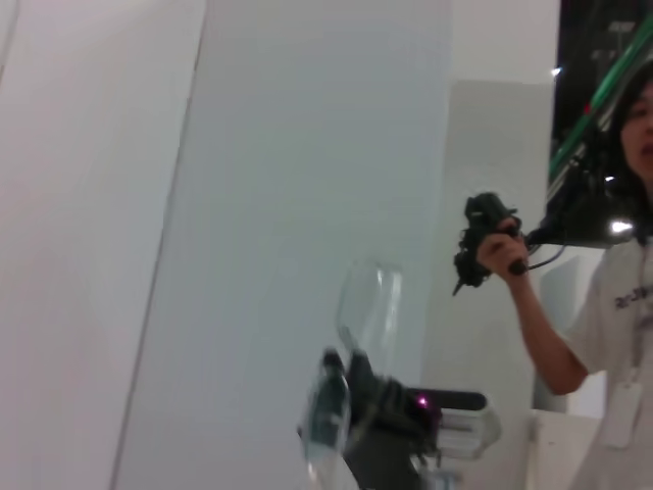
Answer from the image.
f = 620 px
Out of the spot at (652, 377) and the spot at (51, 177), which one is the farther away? spot at (652, 377)
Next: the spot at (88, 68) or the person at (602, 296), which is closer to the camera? spot at (88, 68)
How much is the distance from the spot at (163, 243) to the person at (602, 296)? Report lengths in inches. 30.5
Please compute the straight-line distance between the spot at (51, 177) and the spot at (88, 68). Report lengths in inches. 5.1
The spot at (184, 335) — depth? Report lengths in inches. 34.8
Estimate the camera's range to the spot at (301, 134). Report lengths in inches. 36.1
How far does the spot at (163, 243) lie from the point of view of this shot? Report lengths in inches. 35.9
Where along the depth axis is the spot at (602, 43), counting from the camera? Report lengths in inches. 166.3
